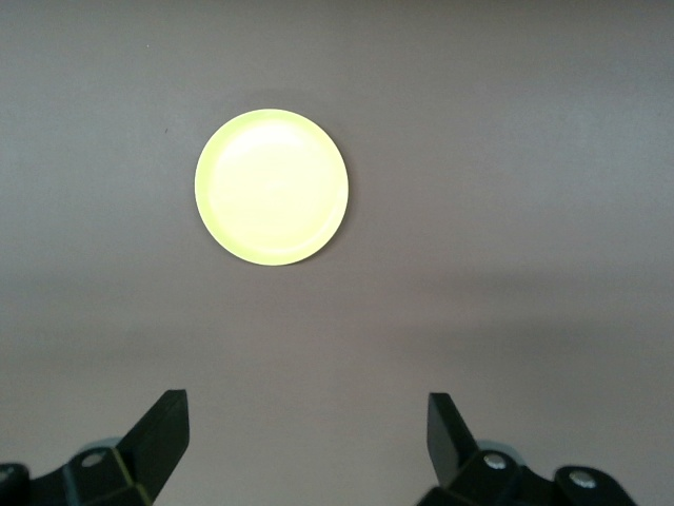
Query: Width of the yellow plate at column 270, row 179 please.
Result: About 185 millimetres
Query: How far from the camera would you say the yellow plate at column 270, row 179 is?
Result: About 497 millimetres
